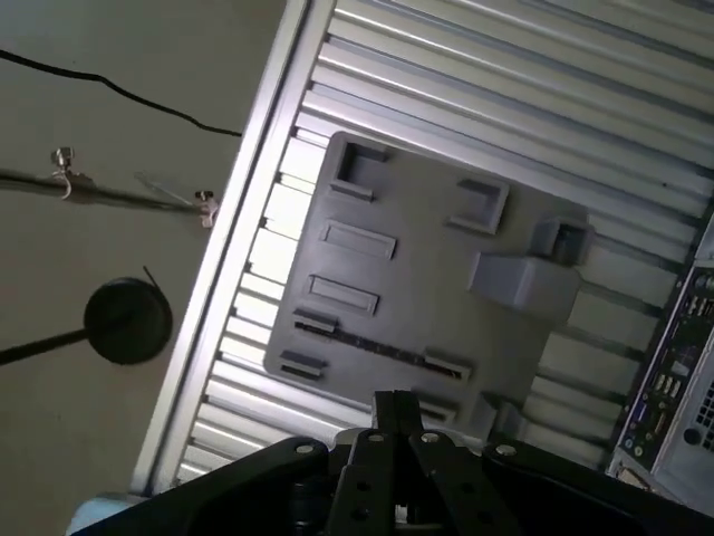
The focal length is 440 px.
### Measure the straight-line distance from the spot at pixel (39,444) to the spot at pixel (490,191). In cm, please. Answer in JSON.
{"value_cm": 146.0}

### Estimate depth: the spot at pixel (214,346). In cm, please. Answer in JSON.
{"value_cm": 37.3}

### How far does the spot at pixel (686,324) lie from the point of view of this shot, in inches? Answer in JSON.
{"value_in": 13.0}

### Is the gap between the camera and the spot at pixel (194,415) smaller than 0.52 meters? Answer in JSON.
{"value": true}

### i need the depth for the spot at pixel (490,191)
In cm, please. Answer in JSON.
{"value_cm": 33.0}

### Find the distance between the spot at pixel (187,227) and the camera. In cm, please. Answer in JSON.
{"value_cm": 117.2}

